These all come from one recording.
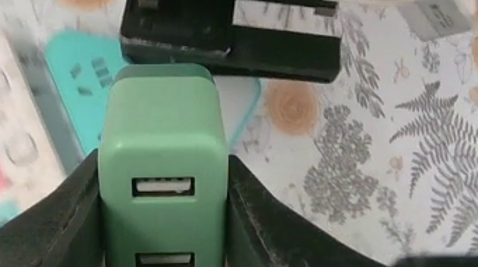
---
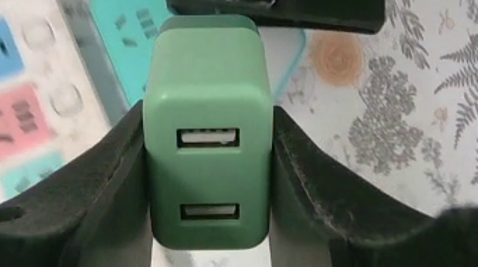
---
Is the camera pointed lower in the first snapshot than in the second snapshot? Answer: no
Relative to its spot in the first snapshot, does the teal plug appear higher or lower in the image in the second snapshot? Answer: higher
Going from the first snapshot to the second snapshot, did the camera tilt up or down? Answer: down
